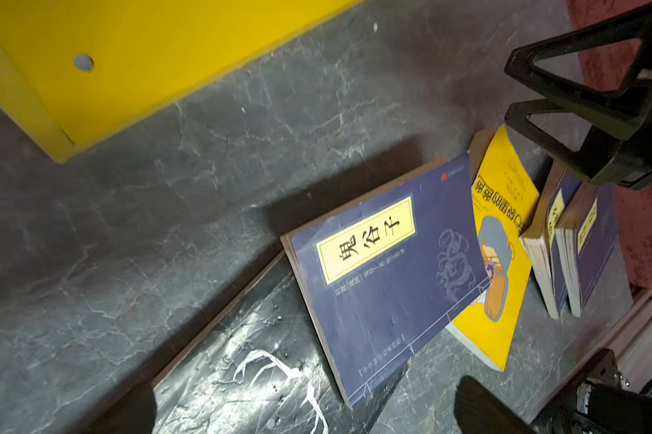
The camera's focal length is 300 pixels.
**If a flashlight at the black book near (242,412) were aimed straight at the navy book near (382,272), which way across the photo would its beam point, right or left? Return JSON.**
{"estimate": "right"}

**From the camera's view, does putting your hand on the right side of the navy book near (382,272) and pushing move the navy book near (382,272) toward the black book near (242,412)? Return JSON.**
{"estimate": "yes"}

